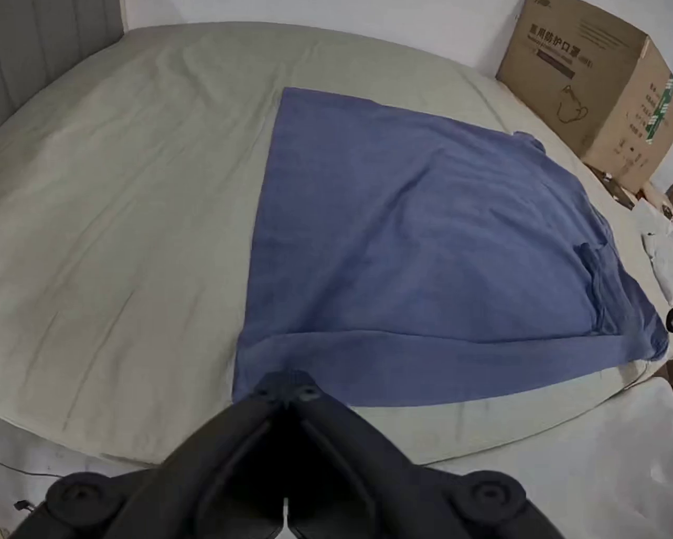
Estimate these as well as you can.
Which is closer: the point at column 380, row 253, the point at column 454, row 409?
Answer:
point at column 454, row 409
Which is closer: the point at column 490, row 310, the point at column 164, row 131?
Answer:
point at column 490, row 310
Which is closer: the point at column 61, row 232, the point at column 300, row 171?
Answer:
point at column 61, row 232
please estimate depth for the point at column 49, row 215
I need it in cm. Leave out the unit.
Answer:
20.5
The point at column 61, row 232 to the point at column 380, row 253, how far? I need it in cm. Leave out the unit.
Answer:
31.1
